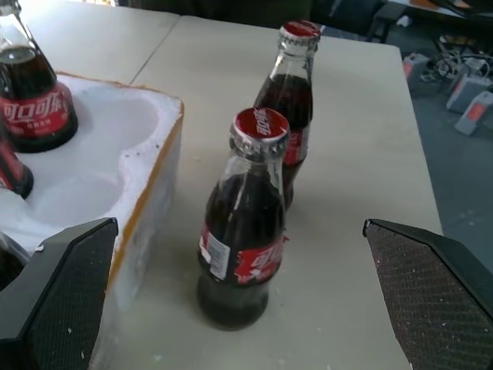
In this image, is the loose bottle at (246,230) narrower than 0.9 in? Answer yes or no.
no
distance from camera to the loose bottle at (246,230)?
8 in
